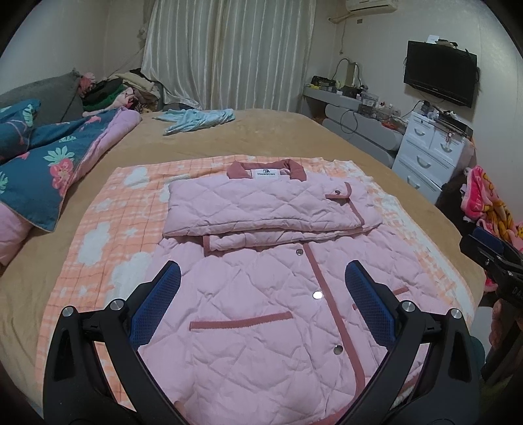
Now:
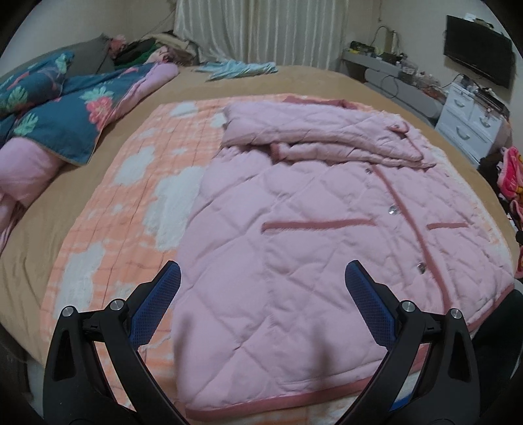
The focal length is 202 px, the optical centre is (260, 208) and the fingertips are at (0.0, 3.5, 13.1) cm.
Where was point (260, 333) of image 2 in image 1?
[191, 401]
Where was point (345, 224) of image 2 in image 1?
[259, 321]
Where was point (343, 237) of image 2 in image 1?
[255, 334]
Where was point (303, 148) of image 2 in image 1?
[232, 240]
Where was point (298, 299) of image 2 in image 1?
[215, 382]
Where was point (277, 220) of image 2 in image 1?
[201, 320]
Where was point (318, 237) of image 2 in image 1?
[233, 335]
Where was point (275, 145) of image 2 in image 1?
[207, 238]
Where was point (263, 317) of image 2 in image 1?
[192, 392]
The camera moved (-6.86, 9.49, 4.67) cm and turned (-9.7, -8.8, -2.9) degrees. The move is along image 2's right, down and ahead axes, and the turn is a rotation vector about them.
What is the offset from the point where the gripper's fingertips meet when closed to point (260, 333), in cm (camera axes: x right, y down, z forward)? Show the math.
Same point in image 1: (191, 401)
Lens distortion: too large to triangulate
Estimated depth ≈ 14.4 cm
Right of the camera ≈ 0.0 cm
Down from the camera ≈ 10.4 cm
From the fingertips = (right, down, depth) − fingertips = (0.0, 10.4, 14.4) − (0.0, 3.5, 13.1) = (0.0, 6.9, 1.3) cm
Between the fingers? no
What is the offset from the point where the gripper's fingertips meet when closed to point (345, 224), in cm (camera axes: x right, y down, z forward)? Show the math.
Same point in image 1: (259, 321)
Lens distortion: too large to triangulate
Estimated depth ≈ 22.2 cm
Right of the camera ≈ 9.9 cm
Down from the camera ≈ 1.9 cm
From the fingertips = (right, down, depth) − fingertips = (9.9, 1.9, 22.2) − (0.0, 3.5, 13.1) = (9.9, -1.6, 9.1) cm
Between the fingers? no
